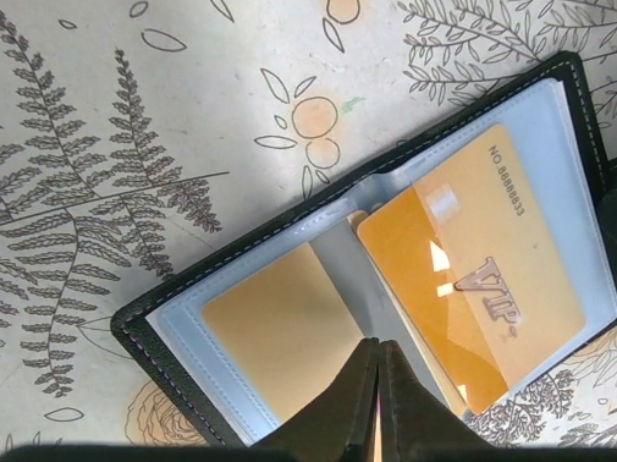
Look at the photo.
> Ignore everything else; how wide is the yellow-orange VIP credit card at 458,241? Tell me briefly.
The width of the yellow-orange VIP credit card at 458,241 is 5.3cm.
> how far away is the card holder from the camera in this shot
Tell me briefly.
Seen from the camera, the card holder lies at a depth of 14.4cm.
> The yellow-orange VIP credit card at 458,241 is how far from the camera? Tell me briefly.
The depth of the yellow-orange VIP credit card at 458,241 is 15.8cm.
